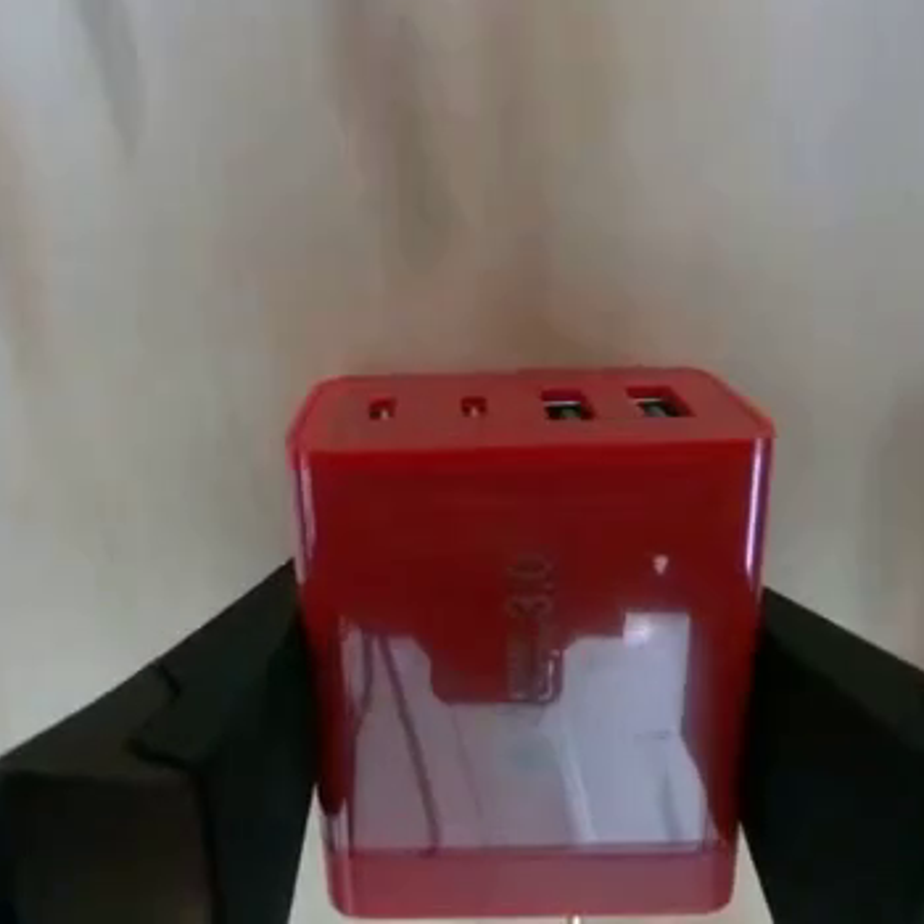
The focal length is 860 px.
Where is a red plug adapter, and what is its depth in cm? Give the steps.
Position in the image: (534, 502)
Opposite edges: (310, 642), (753, 642)
Span in pixels = 753 − 310 = 443 px
Actual span ≈ 4.1 cm
Distance from the camera = focal length × actual span ÷ span in pixels = 860 × 4.1 ÷ 443 = 8.0 cm
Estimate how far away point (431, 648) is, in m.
0.078
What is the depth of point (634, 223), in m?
0.083
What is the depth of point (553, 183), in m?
0.081
